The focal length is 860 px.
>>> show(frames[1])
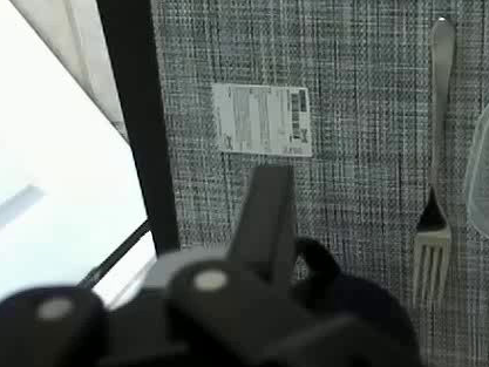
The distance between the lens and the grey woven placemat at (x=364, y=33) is 478 millimeters.
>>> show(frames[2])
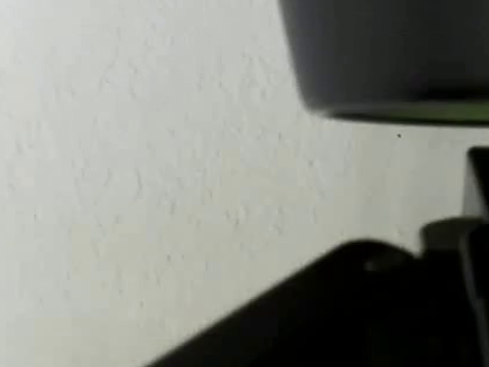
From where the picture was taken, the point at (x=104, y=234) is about 449 millimeters away.
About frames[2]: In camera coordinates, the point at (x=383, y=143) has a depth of 390 millimeters.
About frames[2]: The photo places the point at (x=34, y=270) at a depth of 466 millimeters.
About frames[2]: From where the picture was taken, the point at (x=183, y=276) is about 436 millimeters away.
